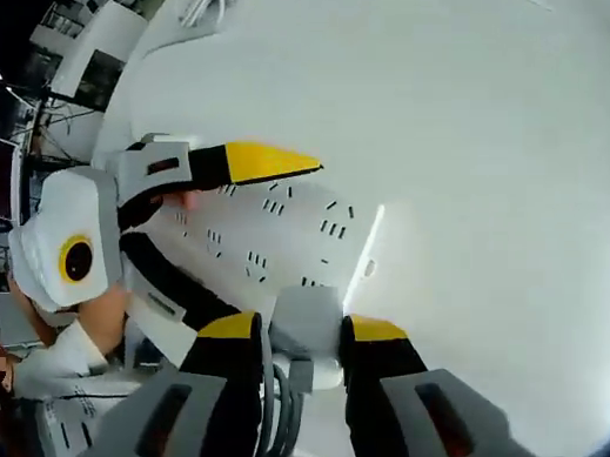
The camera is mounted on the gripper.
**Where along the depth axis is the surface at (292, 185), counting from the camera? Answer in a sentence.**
The depth at the surface at (292, 185) is 7.6 in.

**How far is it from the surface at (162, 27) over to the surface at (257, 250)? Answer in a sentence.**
Going straight from the surface at (162, 27) to the surface at (257, 250) covers 19.2 in.

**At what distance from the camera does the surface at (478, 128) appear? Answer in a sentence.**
The surface at (478, 128) appears at a camera distance of 5.7 in.

